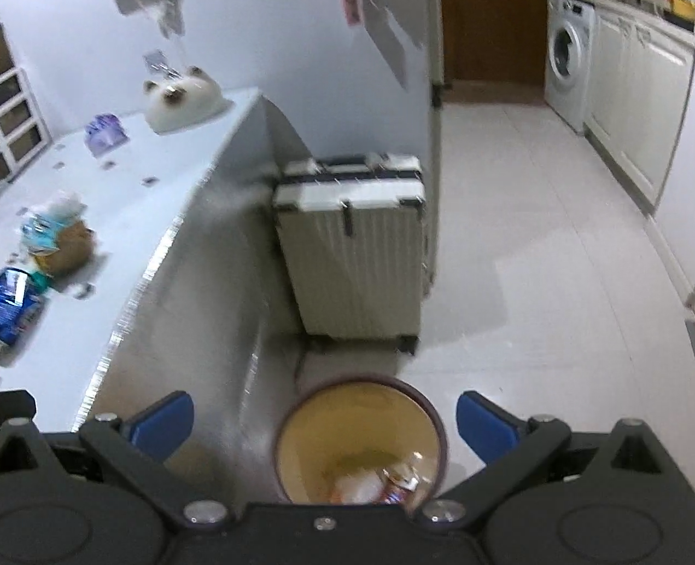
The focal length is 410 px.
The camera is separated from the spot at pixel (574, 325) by 119.6 centimeters.
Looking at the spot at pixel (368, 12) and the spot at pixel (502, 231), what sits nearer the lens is the spot at pixel (368, 12).
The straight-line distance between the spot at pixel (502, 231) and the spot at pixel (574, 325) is 50.8 centimeters.
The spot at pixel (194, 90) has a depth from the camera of 72.5 centimeters.
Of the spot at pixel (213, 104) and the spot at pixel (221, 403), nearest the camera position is the spot at pixel (221, 403).
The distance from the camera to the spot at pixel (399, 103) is 90.6 centimeters.
